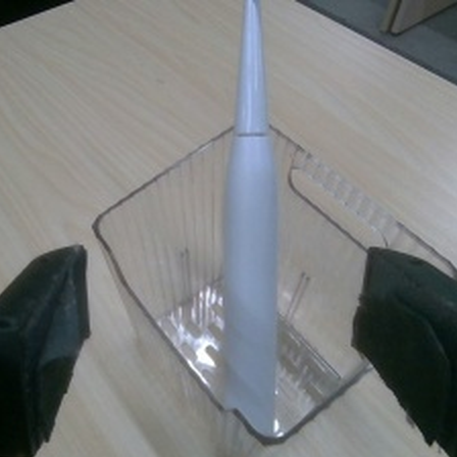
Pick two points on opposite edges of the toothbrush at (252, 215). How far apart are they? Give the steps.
Physical size ≈ 2.2 cm
Opposite edges: (226, 215), (277, 216)
Size in pixels = sqrt((277 - 226)^2 + (216 - 215)^2) = 51 px
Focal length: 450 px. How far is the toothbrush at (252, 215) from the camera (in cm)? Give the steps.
Depth = focal length * physical size / size in pixels = 450 * 2.2 / 51 = 19.4 cm
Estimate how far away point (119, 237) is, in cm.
19.5
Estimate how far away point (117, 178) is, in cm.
34.1
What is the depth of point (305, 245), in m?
0.21
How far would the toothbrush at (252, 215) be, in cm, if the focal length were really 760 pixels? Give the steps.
Depth = focal length * physical size / size in pixels = 760 * 2.2 / 51 = 32.8 cm
